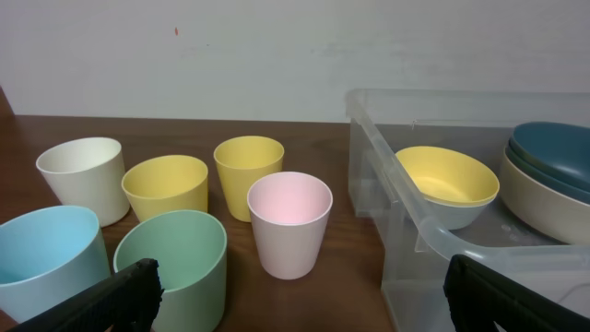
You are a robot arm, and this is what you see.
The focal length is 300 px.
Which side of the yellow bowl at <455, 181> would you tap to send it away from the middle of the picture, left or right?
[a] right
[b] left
[b]
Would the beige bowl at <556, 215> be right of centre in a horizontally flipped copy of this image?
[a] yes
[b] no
[b]
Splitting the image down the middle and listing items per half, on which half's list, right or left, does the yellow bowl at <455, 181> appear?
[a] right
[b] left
[a]
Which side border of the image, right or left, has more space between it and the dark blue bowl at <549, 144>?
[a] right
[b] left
[b]
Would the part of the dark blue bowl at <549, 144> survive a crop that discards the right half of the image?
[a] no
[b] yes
[a]
